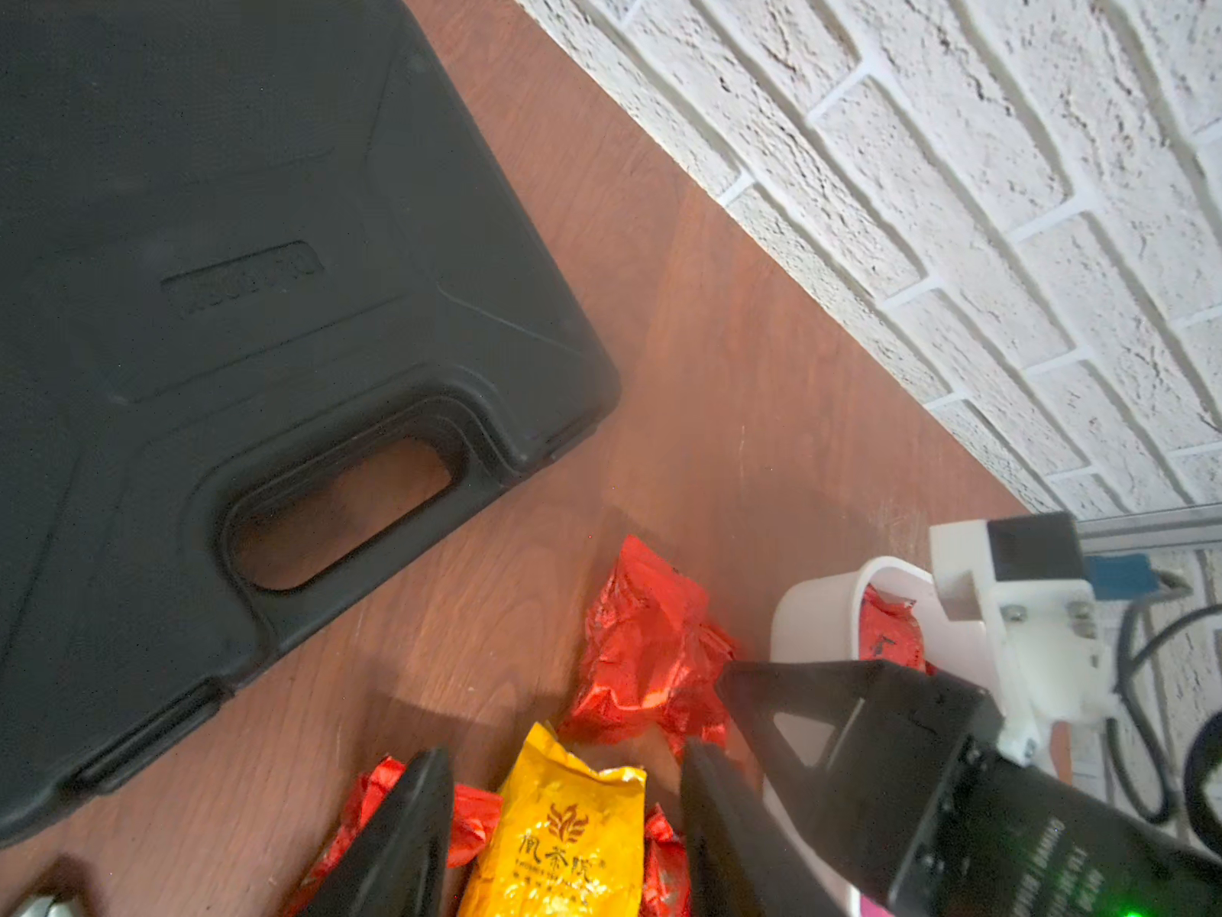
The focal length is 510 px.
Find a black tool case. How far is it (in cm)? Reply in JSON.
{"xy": [203, 269], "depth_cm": 15.3}
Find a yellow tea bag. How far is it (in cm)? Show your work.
Location: (560, 864)
Opposite edges: (500, 820), (642, 870)
Span in pixels = √((642 − 500)² + (870 − 820)²) = 151 px
Physical span ≈ 5.8 cm
Depth = focal length × physical span / span in pixels = 510 × 5.8 / 151 = 19.6 cm
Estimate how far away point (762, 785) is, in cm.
29.9
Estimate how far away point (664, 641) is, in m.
0.249
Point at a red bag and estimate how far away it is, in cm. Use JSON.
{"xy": [656, 654], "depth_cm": 24.8}
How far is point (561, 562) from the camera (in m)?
0.269
